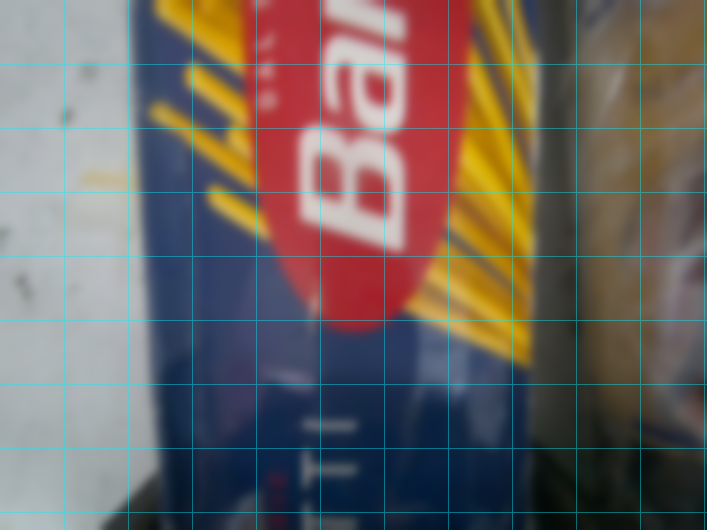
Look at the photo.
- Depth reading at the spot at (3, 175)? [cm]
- 9.4 centimeters
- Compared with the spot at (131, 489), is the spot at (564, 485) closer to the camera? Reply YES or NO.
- YES
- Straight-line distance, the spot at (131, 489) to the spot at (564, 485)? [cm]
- 10.5 centimeters
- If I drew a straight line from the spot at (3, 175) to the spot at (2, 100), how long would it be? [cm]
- 1.7 centimeters
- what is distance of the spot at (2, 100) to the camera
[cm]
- 9.2 centimeters
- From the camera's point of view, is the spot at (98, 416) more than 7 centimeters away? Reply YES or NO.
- YES
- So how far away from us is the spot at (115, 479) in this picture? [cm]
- 10.2 centimeters
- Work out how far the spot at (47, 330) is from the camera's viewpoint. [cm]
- 9.8 centimeters
